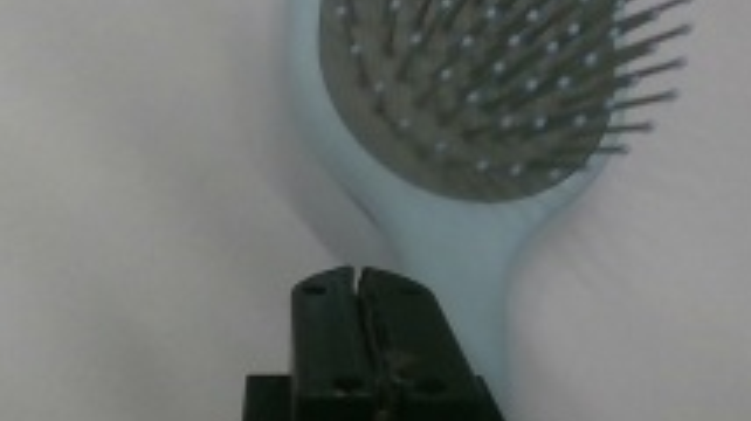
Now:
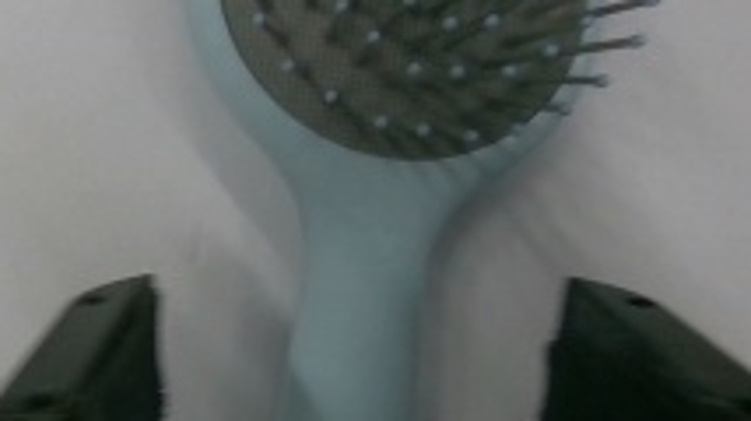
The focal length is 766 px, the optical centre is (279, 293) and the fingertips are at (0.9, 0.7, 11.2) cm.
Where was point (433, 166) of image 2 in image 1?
[505, 206]
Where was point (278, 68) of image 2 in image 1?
[375, 131]
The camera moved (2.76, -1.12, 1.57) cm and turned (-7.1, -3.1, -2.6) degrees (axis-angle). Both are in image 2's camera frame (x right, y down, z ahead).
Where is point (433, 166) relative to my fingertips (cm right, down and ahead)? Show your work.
In image 1: (505, 206)
Lens distortion: small
Corrected for the turn = (505, 206) rotated by (7.1, 3.1, 2.6) degrees = (562, 117)
Disparity in x = 562 - 433 = 129 px
Pixels from centre = 562 - 279 = 283 px
Depth = (focal length · move right - pixels from centre · move ahead) / disparity = (766 · 2.76 - 283 · 1.57) / 129 = (2114.16 - 444.31) / 129 = 1669.85 / 129 = 12.9 cm
Right of the camera = (x - centre x) · depth / focal length = (433 - 279) · 12.9 / 766 = 2.6 cm
Down from the camera = (y - centre y) · depth / focal length = (166 - 293) · 12.9 / 766 = -2.1 cm
Offset = (right, down, depth) - fingertips = (2.6, -2.1, 12.9) - (0.9, 0.7, 11.2) = (1.7, -2.8, 1.7) cm
Would closing now pinch that exact spot? no
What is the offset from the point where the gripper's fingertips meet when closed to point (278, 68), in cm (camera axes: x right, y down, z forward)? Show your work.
In image 1: (375, 131)
Lens distortion: small
Corrected for the turn = (375, 131) rotated by (7.1, 3.1, 2.6) degrees = (431, 32)
Disparity in x = 431 - 278 = 153 px
Pixels from centre = 431 - 279 = 152 px
Depth = (focal length · move right - pixels from centre · move ahead) / disparity = (766 · 2.76 - 152 · 1.57) / 153 = (2114.16 - 238.64) / 153 = 1875.52 / 153 = 12.3 cm
Right of the camera = (x - centre x) · depth / focal length = (278 - 279) · 12.3 / 766 = 0.0 cm
Down from the camera = (y - centre y) · depth / focal length = (68 - 293) · 12.3 / 766 = -3.6 cm
Offset = (right, down, depth) - fingertips = (0.0, -3.6, 12.3) - (0.9, 0.7, 11.2) = (-0.9, -4.3, 1.1) cm
Would closing now pinch that exact spot? no
